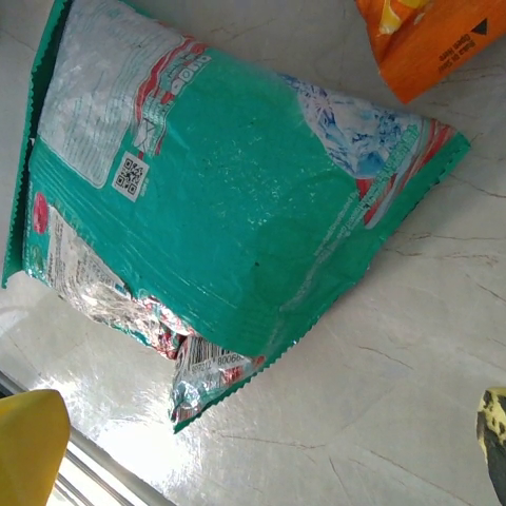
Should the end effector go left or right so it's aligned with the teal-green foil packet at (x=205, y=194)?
left
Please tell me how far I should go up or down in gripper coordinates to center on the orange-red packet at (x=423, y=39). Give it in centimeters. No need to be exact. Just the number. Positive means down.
-7
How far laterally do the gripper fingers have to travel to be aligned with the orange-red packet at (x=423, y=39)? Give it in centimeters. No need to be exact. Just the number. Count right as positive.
+3
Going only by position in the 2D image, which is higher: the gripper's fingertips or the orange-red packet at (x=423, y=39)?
The orange-red packet at (x=423, y=39)
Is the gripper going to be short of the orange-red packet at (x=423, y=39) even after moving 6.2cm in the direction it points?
No
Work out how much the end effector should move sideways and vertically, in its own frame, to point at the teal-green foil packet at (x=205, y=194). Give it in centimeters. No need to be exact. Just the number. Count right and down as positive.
(-2, -4)
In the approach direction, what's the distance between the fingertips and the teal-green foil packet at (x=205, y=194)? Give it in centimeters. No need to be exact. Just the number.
4
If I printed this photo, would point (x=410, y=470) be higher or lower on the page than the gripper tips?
Lower
